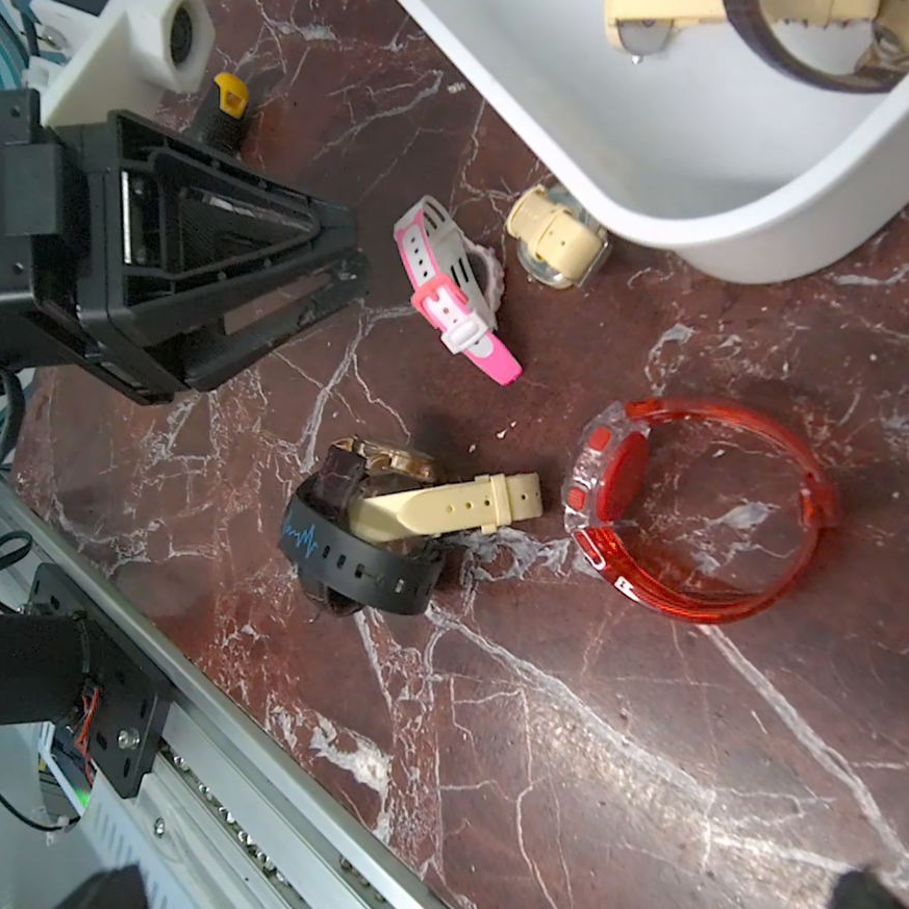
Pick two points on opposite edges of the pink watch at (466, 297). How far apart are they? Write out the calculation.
Physical size ≈ 7.0 cm
Edge pixels: (402, 217), (516, 359)
Apparent size = sqrt((516 - 402)^2 + (359 - 217)^2) = 182 px
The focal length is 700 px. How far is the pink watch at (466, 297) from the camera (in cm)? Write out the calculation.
Distance from the camera = focal length * physical size / apparent size = 700 * 7.0 / 182 = 26.9 cm
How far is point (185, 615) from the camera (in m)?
0.41
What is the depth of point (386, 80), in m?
0.35
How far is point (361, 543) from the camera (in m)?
0.25
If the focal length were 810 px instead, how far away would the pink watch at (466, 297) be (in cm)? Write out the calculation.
Distance from the camera = focal length * physical size / apparent size = 810 * 7.0 / 182 = 31.2 cm
